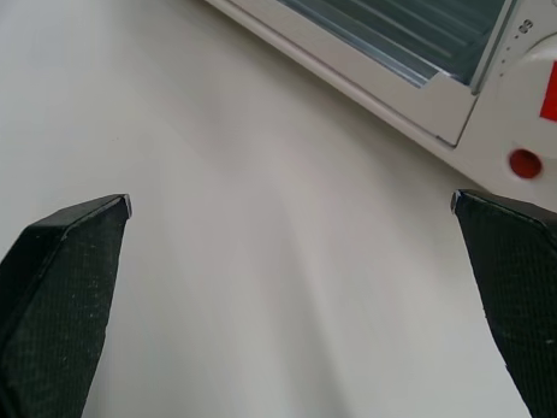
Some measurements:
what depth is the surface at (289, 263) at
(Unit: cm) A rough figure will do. 20
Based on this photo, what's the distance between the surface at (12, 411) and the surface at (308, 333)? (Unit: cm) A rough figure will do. 13
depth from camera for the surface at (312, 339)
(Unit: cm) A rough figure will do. 18
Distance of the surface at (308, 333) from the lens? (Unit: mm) 179
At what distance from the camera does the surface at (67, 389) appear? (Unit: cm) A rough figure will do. 7
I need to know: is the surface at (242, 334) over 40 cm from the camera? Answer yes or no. no
